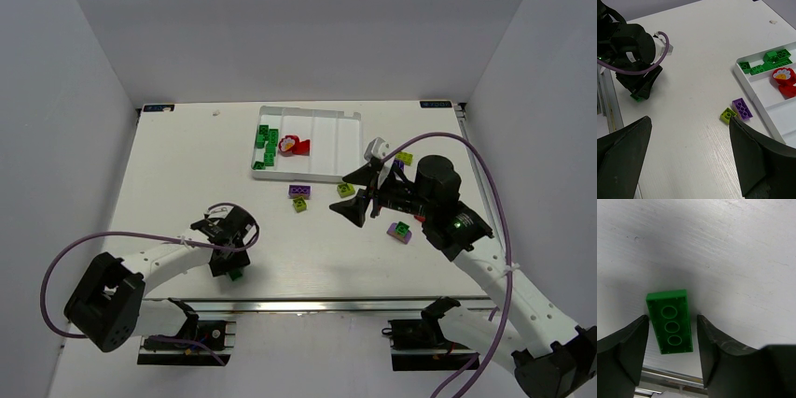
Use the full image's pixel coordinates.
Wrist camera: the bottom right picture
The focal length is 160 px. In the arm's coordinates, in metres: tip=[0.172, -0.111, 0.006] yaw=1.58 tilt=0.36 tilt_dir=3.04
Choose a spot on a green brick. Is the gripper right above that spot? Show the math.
Green brick: pixel (670, 326)
Going straight down, the gripper lands at: (672, 318)
Error right in the picture ≈ -0.002 m
Error up in the picture ≈ -0.002 m
Picture right, in the arm's axes = (cos(yaw), sin(yaw)) = (cos(1.58), sin(1.58)) = (-0.009, 1.000)
Picture up, in the arm's axes = (-sin(yaw), cos(yaw)) = (-1.000, -0.009)
Move = error right × picture right + error up × picture up = -0.002 × (-0.009, 1.000) + (-0.002) × (-1.000, -0.009) = (0.002, -0.002) m
Goal = tip + move = (0.172, -0.111) + (0.002, -0.002) = (0.174, -0.113) m
Length of the move = √(0.002² + (-0.002)²) = 0.003 m
Lined up (within 0.02 m)? 0.003 < 0.02, so yes
